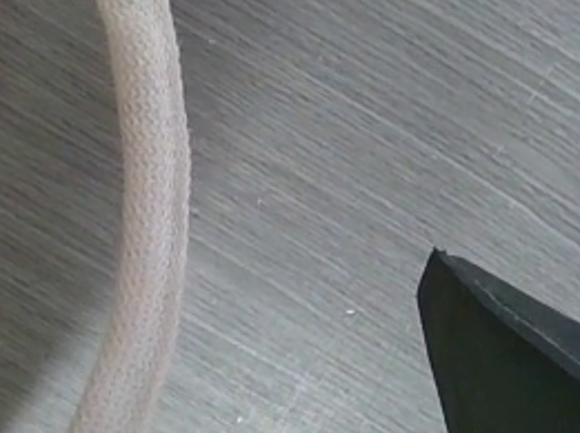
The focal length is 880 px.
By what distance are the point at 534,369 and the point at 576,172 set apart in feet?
0.784

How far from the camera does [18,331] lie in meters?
0.316

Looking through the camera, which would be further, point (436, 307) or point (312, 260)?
point (312, 260)

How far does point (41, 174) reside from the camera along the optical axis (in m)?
0.307

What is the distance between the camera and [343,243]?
0.325 m

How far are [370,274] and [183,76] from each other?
0.099 m

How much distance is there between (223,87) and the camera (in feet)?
1.019

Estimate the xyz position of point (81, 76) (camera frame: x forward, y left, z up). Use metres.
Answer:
(0.304, 0.075, 0.050)

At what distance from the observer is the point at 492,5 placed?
318 mm

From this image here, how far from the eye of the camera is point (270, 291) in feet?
1.065

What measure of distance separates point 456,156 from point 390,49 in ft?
0.151

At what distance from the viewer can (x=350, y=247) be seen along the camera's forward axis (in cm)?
32.6

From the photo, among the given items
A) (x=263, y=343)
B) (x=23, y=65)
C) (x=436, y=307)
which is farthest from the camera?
(x=263, y=343)

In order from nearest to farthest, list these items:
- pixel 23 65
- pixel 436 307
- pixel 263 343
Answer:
1. pixel 436 307
2. pixel 23 65
3. pixel 263 343

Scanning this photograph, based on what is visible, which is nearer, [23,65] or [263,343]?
[23,65]

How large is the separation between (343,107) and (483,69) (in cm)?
5.2

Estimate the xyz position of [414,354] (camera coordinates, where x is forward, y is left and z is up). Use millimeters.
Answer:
(335, -45, -51)

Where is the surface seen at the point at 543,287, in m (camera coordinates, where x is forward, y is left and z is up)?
(0.337, -0.093, -0.026)

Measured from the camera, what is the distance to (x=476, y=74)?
32.1 cm

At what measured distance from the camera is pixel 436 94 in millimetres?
320

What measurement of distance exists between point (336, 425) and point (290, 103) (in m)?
0.122

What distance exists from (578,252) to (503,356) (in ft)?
0.763
